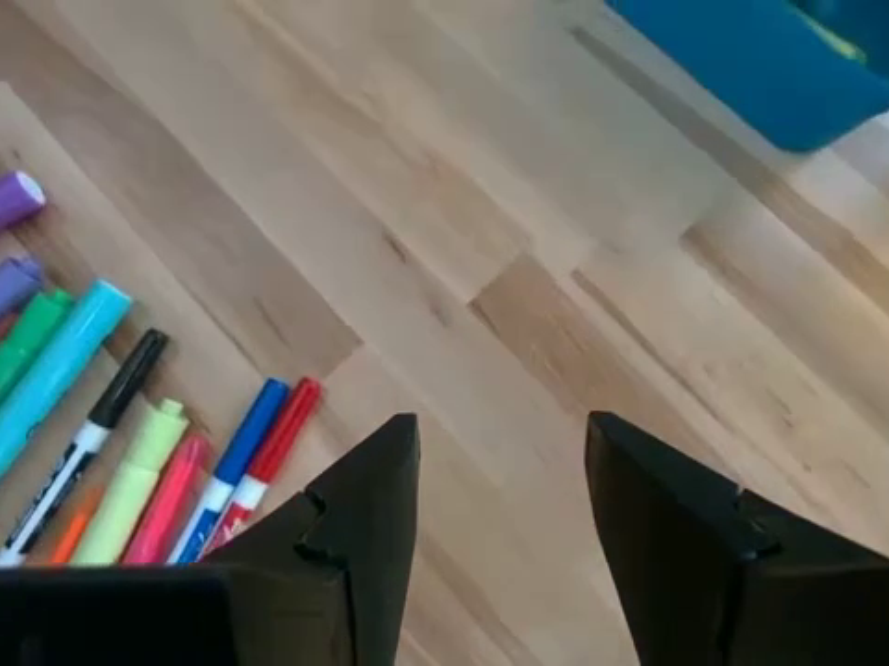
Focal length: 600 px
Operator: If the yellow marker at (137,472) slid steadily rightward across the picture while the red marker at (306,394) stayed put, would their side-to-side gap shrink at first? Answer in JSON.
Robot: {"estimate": "yes"}
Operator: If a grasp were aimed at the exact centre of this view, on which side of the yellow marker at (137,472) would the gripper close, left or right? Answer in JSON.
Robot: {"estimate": "right"}
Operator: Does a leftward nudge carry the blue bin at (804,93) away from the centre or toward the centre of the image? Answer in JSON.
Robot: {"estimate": "toward the centre"}
